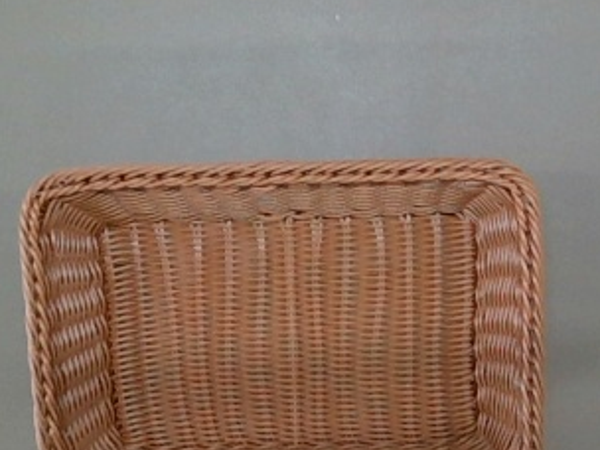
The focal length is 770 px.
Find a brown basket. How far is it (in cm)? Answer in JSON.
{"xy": [267, 338], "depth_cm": 56.2}
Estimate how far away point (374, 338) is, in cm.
56.2
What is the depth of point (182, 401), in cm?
56.6
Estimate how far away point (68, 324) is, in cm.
53.1
